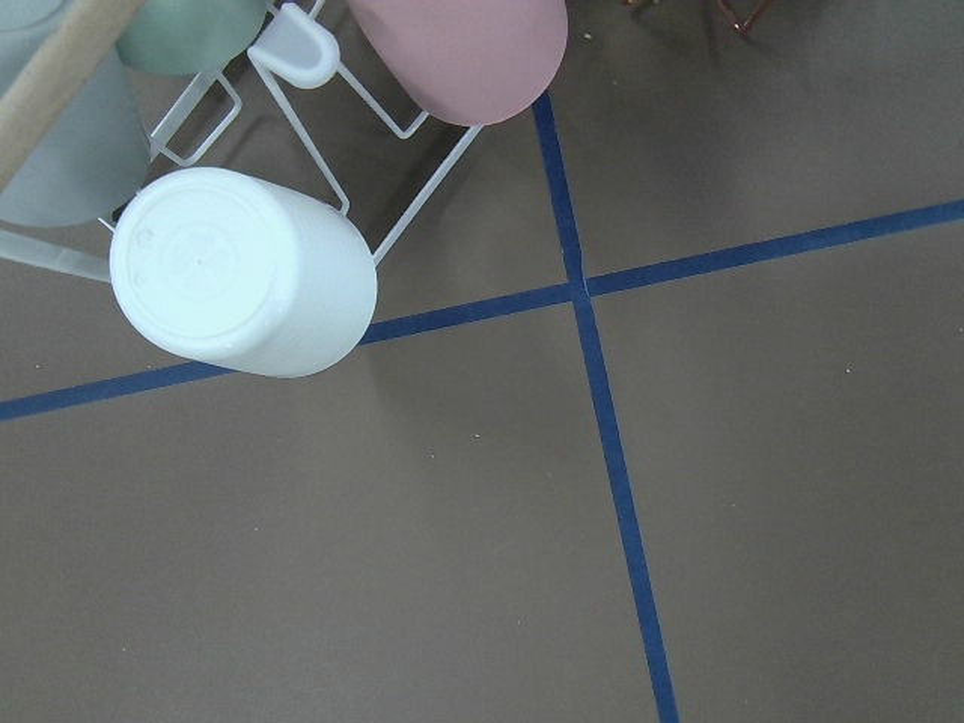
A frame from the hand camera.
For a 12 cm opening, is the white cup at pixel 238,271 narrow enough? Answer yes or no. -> yes
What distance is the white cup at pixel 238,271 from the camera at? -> 0.202 m
